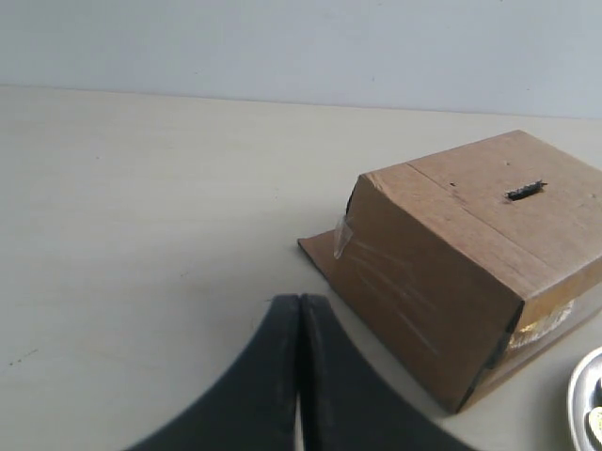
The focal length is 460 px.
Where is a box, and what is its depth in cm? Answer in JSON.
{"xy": [470, 272], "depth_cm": 26.2}
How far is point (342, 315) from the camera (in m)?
0.36
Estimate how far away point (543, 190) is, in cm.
33.7
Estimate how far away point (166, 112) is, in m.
0.62
